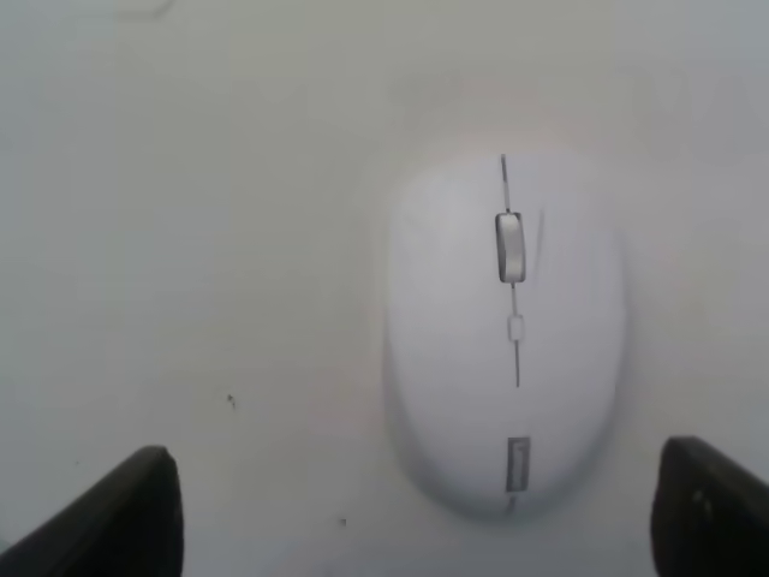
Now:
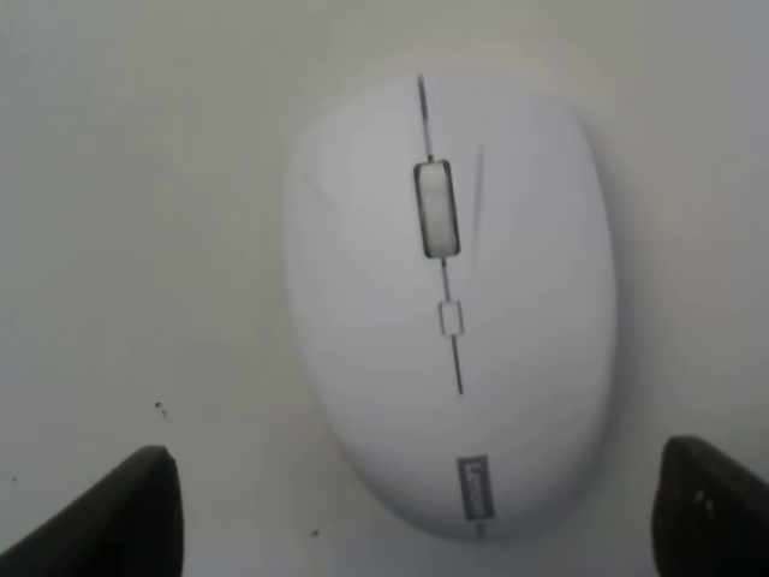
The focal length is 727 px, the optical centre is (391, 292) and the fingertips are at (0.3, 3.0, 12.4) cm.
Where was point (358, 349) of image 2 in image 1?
[442, 348]
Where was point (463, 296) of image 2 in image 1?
[526, 312]
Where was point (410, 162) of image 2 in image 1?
[493, 212]
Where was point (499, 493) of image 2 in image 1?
[533, 470]
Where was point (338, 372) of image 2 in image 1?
[421, 365]
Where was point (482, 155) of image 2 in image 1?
[543, 212]
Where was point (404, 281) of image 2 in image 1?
[483, 298]
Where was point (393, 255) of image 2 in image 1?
[476, 278]
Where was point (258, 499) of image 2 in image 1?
[301, 484]
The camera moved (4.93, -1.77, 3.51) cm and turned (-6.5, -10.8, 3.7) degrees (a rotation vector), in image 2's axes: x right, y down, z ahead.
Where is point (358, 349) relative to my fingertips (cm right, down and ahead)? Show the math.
In image 1: (442, 348)
Lens distortion: small
Without the rotation = (442, 348) rotated by (6.5, 10.8, -3.7) degrees = (584, 258)
Parallax in x = 584 - 358 = 226 px
Pixels from centre = 584 - 391 = 193 px
Depth = (focal length * move right - pixels from centre * move ahead) / parallax = (727 * 4.93 - 193 * 3.51) / 226 = (3584.11 - 677.43) / 226 = 2906.68 / 226 = 12.9 cm
Right of the camera = (x - centre x) * depth / focal length = (358 - 391) * 12.9 / 727 = -0.6 cm
Down from the camera = (y - centre y) * depth / focal length = (349 - 292) * 12.9 / 727 = 1.0 cm
From the fingertips = (right, down, depth) - fingertips = (-0.6, 1.0, 12.9) - (0.3, 3.0, 12.4) = (-0.9, -2.0, 0.5) cm
If I closed now, would that point be between the fingertips? maybe
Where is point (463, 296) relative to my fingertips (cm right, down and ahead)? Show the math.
In image 1: (526, 312)
Lens distortion: small
Without the rotation = (526, 312) rotated by (6.5, 10.8, -3.7) degrees = (674, 214)
Parallax in x = 674 - 463 = 211 px
Pixels from centre = 674 - 391 = 283 px
Depth = (focal length * move right - pixels from centre * move ahead) / parallax = (727 * 4.93 - 283 * 3.51) / 211 = (3584.11 - 993.33) / 211 = 2590.78 / 211 = 12.3 cm
Right of the camera = (x - centre x) * depth / focal length = (463 - 391) * 12.3 / 727 = 1.2 cm
Down from the camera = (y - centre y) * depth / focal length = (296 - 292) * 12.3 / 727 = 0.1 cm
From the fingertips = (right, down, depth) - fingertips = (1.2, 0.1, 12.3) - (0.3, 3.0, 12.4) = (0.9, -2.9, -0.1) cm
If I closed now, would that point be between the fingertips? no
